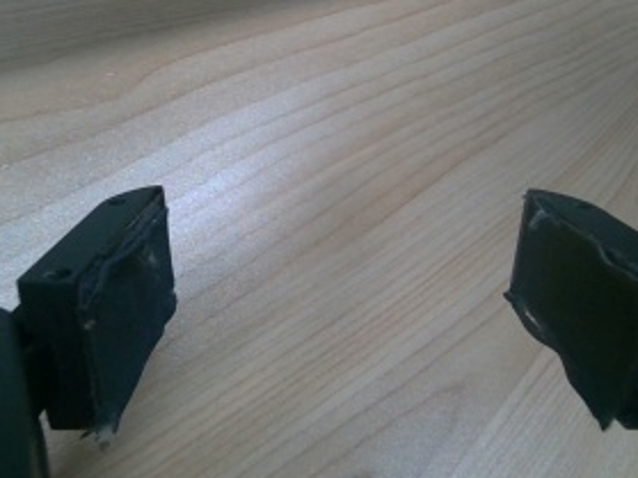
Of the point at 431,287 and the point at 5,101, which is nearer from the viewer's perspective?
the point at 5,101

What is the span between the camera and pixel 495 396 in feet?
0.498

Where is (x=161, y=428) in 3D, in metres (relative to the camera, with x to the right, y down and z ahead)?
(-0.036, 0.043, 0.113)

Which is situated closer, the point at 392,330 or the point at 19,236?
the point at 19,236

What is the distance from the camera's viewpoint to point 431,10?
0.212 metres

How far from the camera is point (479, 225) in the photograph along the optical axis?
17.6 centimetres

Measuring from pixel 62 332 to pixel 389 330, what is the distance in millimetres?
97

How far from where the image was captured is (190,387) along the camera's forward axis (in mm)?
118

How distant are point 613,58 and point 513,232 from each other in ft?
0.491

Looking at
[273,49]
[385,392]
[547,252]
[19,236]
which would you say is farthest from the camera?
[273,49]

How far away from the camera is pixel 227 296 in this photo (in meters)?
0.130

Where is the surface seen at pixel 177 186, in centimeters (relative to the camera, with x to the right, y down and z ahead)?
(-3.9, -1.4, 13.5)

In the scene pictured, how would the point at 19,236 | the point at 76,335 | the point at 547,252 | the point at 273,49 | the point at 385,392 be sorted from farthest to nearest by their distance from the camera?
the point at 273,49
the point at 385,392
the point at 19,236
the point at 547,252
the point at 76,335

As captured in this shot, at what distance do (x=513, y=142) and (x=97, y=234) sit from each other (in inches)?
6.78

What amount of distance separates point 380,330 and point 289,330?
0.092 ft

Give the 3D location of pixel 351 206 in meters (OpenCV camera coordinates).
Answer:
(0.010, -0.010, 0.156)

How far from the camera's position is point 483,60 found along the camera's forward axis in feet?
0.700

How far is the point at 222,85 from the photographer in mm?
153

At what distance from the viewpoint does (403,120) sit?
0.180 m

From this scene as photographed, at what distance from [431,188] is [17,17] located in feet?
0.446

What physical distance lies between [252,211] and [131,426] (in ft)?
0.206

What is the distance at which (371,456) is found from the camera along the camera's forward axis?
0.130 m

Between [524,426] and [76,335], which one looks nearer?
[76,335]
